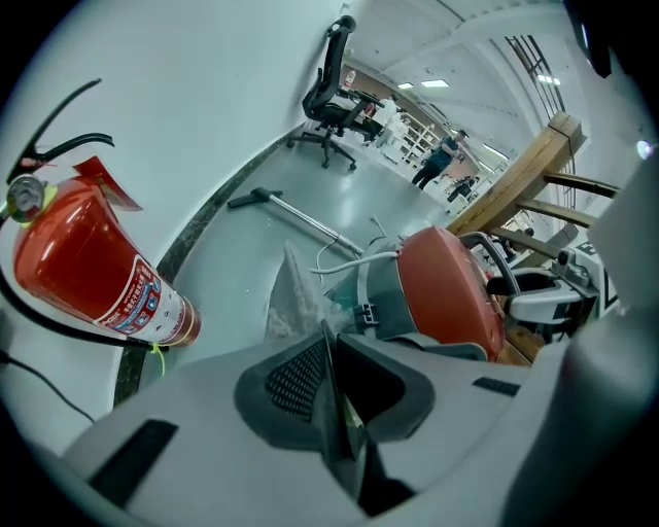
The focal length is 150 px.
Operator: For the surface at (x=396, y=211) and the surface at (x=214, y=226), how much farther from the camera is the first in centimetres?
Robot: 79.2cm
Operator: The surface at (x=386, y=190) or the surface at (x=229, y=170): which one is farther away from the camera?
Robot: the surface at (x=386, y=190)
Operator: How much farther into the scene does the surface at (x=383, y=179) lie than the surface at (x=404, y=307) in centimetres?
Robot: 149.8cm
Operator: What's the distance to the surface at (x=459, y=319) from the camera position in centimetres?
Robot: 11.0cm
Operator: I'm wondering how far the surface at (x=459, y=319) is from the surface at (x=404, y=307). Give it in centimetres.
Robot: 5.8cm
Operator: What is the direct line distance between the surface at (x=396, y=211) and the surface at (x=214, y=226) in centimetres?
Robot: 133.2cm
